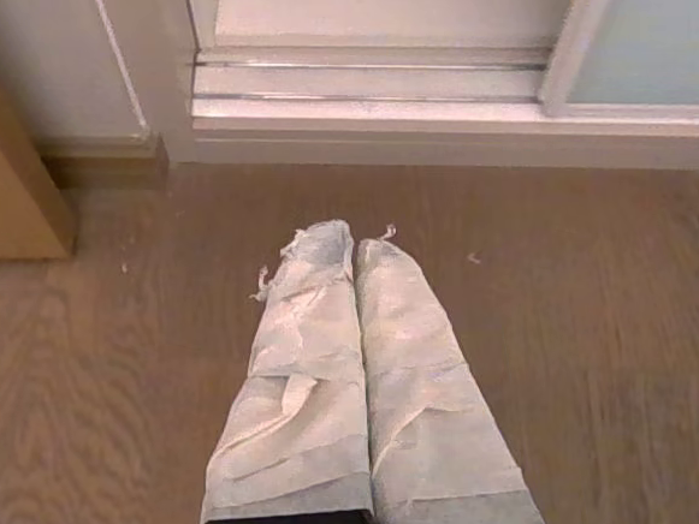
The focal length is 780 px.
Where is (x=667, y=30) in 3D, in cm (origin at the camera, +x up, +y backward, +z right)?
(20.4, -72.1, 27.8)

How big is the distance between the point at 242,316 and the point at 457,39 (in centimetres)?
37.9

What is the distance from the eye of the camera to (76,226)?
2.657 feet

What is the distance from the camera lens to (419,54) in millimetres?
861

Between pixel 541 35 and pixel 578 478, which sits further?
pixel 541 35

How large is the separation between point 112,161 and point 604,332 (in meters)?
0.54

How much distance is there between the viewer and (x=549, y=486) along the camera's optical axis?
2.387 feet

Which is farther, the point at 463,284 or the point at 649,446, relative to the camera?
the point at 463,284

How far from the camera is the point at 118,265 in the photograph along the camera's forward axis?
2.662 feet

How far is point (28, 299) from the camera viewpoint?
31.07 inches

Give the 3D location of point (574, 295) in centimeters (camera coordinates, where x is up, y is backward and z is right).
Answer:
(-3.5, -82.0, 22.7)

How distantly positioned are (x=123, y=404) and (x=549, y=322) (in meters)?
0.43

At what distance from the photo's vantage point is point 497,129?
0.83 m

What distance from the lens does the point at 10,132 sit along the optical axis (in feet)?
2.07

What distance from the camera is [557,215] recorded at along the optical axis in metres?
0.86

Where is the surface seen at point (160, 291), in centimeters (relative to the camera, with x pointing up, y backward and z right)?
(-3.2, -80.1, -19.9)

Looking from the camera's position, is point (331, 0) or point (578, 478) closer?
point (578, 478)

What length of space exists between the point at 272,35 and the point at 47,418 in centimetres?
46.9

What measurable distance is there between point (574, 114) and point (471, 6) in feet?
0.56

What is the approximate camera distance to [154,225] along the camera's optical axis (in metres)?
0.84

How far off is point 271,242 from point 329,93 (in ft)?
0.56
